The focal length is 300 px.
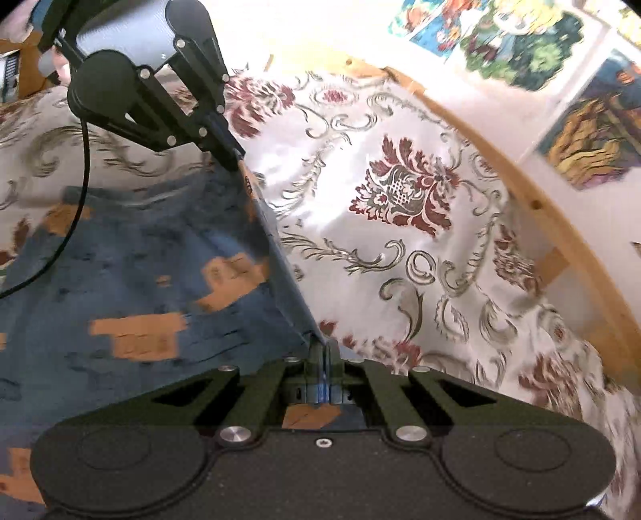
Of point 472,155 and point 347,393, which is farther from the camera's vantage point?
point 472,155

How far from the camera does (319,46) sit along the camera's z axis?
46.9cm

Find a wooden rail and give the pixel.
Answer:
(561, 224)

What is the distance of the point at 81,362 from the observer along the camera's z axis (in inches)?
6.19

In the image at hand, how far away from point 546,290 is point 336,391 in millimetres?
575

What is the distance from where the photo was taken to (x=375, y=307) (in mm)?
336

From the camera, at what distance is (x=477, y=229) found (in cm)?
40.6

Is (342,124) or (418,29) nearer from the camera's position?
(342,124)

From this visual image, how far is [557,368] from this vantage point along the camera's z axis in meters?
0.307

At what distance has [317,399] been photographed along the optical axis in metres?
0.091

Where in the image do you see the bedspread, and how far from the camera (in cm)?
(401,192), 39.4 cm

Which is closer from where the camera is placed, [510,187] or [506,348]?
[506,348]

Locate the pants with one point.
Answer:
[132, 280]

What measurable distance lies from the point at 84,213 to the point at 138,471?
0.931 feet

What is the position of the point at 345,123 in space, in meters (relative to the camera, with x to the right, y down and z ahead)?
(0.031, -0.219, 0.389)

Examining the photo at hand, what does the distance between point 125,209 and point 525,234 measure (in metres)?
0.634

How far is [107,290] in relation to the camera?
19.0cm

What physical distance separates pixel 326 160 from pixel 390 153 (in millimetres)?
100

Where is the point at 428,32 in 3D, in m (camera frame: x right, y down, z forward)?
(0.273, -0.642, 0.556)

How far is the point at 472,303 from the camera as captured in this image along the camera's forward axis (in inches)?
13.45
